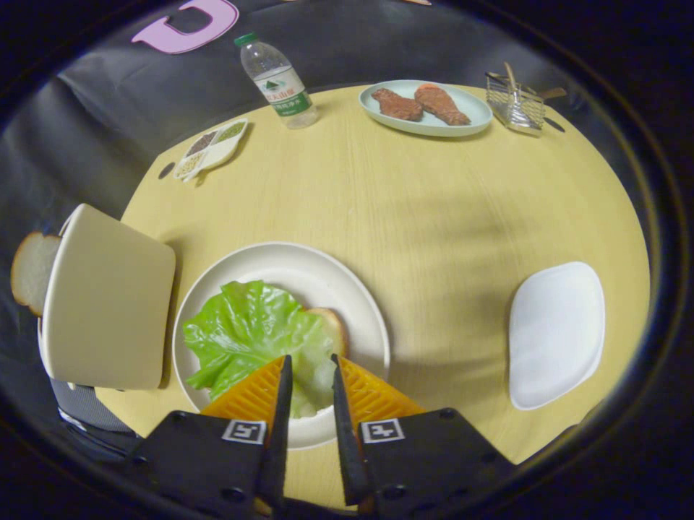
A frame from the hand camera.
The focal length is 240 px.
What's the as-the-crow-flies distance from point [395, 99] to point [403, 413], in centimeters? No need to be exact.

44 centimeters

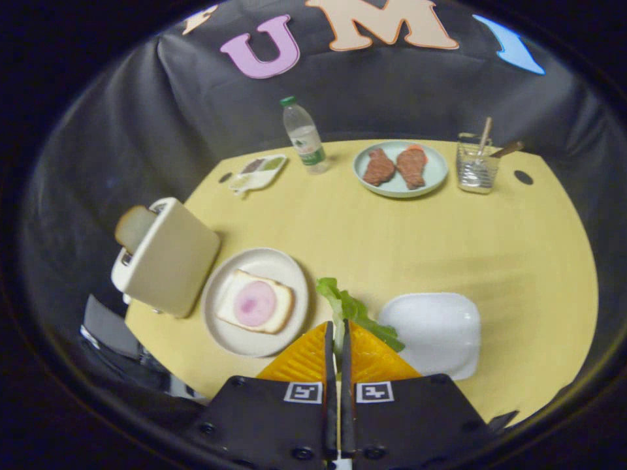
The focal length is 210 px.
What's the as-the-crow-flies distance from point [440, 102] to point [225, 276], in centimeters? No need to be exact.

75 centimeters

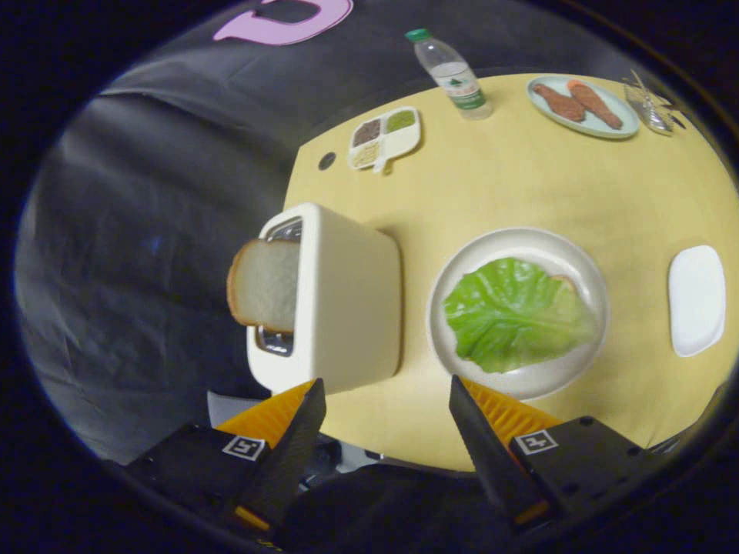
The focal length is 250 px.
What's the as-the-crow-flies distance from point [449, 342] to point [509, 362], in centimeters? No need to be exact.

8 centimeters

